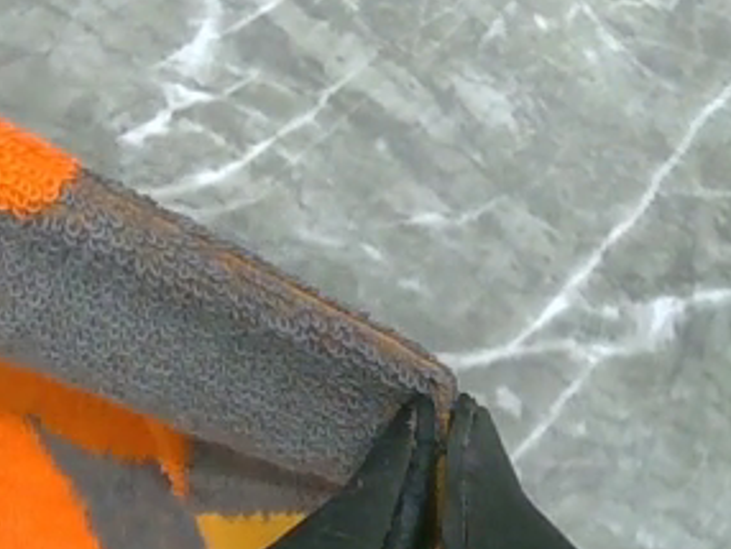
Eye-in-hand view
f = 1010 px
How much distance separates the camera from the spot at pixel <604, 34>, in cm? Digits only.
27.3
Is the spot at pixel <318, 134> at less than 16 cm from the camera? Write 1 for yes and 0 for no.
0
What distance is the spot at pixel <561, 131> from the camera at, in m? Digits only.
0.263
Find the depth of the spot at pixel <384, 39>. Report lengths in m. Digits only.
0.244
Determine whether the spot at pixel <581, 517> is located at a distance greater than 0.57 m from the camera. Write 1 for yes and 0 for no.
0
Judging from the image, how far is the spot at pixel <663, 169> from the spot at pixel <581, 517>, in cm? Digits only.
9.9
